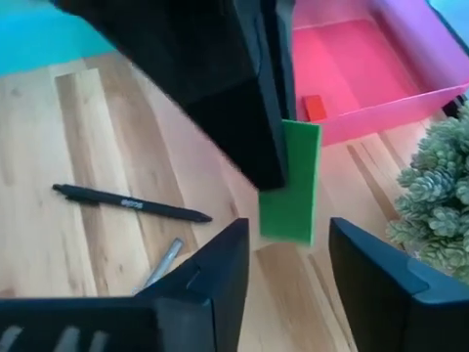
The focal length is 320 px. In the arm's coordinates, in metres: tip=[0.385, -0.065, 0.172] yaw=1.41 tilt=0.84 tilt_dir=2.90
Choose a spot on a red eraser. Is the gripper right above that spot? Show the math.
Red eraser: at (313, 106)
Where the gripper would land: (292, 232)
Gap right in the image ≈ 0.060 m
Gap up in the image ≈ 0.197 m
Image right, in the arm's axes = (cos(yaw), sin(yaw)) = (cos(1.41), sin(1.41)) = (0.160, 0.987)
Image up, in the arm's axes = (-sin(yaw), cos(yaw)) = (-0.987, 0.160)
Move = gap right × image right + gap up × image up = 0.060 × (0.160, 0.987) + 0.197 × (-0.987, 0.160) = (-0.185, 0.091) m
New position = tip + move = (0.385, -0.065) + (-0.185, 0.091) = (0.200, 0.026) m
Length of the move = √((-0.185)² + 0.091²) = 0.206 m
Lined up (within 0.02 m)? 0.206 ≥ 0.02, so no
